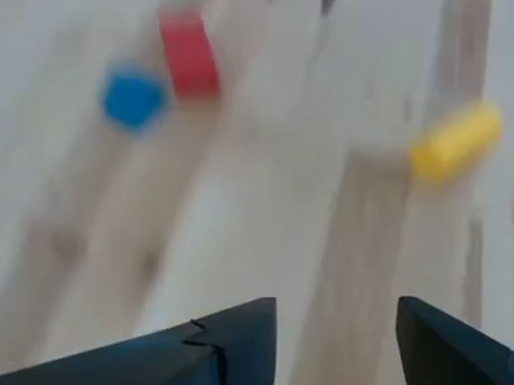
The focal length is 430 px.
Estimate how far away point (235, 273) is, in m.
0.257
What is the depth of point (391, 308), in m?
0.261
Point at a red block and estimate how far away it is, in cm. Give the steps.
Position in the image: (188, 51)
Endpoints: (166, 60), (212, 49)
Span in the image = sqrt((212 - 166)^2 + (60 - 49)^2) = 47 px
Actual span ≈ 3.3 cm
Distance = focal length * actual span / span in the image = 430 * 3.3 / 47 = 30.2 cm
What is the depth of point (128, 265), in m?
0.251
